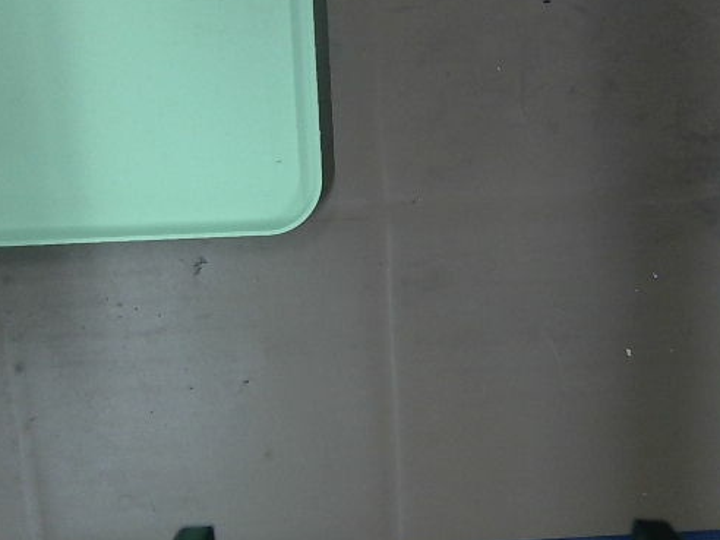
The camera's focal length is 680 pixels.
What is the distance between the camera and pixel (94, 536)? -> Approx. 460mm
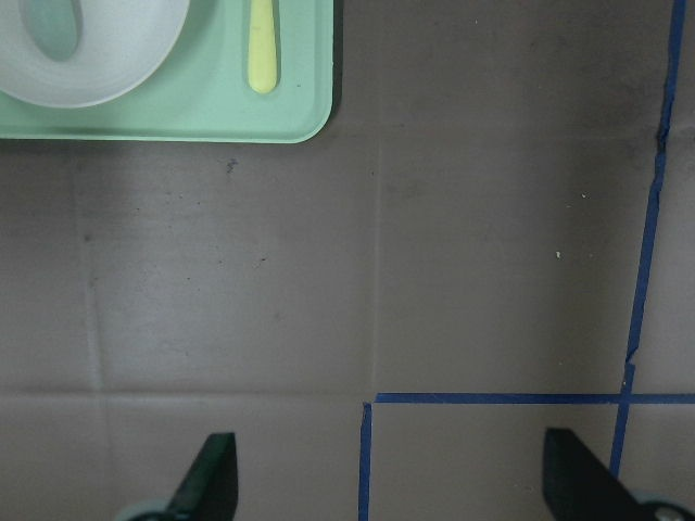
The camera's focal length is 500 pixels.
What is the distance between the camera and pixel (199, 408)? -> Approx. 462mm
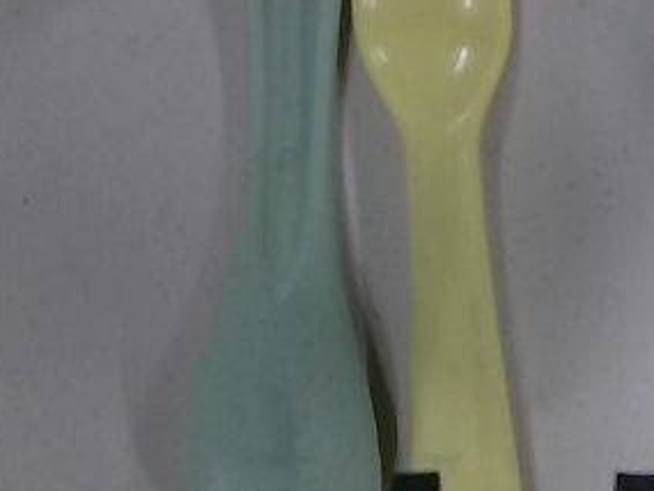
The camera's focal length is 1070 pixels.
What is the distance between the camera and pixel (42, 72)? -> Approx. 180mm
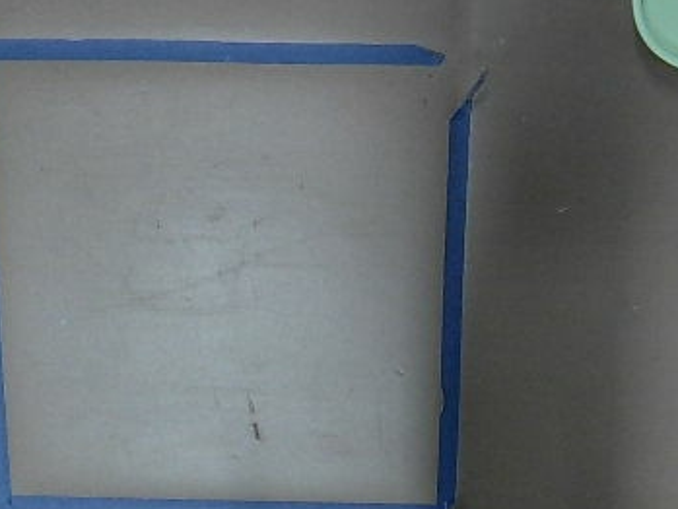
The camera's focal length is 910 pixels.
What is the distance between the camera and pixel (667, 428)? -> Approx. 465mm
